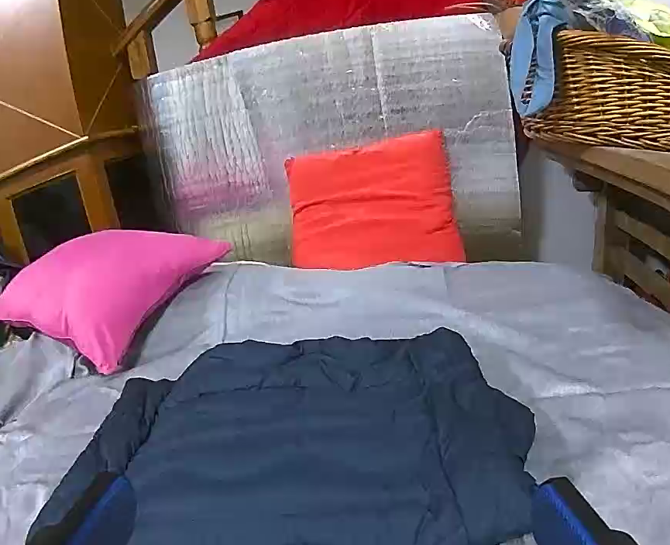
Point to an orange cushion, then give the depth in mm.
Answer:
(374, 201), 1117 mm

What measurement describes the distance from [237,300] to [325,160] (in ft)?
1.601

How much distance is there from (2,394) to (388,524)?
0.775 metres

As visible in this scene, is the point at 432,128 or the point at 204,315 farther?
the point at 432,128

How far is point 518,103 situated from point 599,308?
383mm

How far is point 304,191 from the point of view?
1.198 m

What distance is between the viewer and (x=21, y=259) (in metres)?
1.203

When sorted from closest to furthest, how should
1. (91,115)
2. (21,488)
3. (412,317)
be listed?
(21,488)
(412,317)
(91,115)

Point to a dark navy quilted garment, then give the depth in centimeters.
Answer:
(313, 448), 41.2 centimeters

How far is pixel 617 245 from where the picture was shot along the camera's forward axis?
1.150 metres

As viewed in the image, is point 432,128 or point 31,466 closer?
point 31,466

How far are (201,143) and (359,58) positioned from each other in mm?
482

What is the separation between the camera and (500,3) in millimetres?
830

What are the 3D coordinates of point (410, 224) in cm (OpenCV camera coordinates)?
(17.1, -11.0, 107.2)

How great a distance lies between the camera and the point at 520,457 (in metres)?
0.378

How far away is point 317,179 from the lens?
1192 millimetres

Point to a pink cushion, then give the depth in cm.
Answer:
[104,287], 77.9 cm

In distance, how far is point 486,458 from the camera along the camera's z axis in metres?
0.357

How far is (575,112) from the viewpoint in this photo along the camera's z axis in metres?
0.757

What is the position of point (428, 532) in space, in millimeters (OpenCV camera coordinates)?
(73, 195, 319)
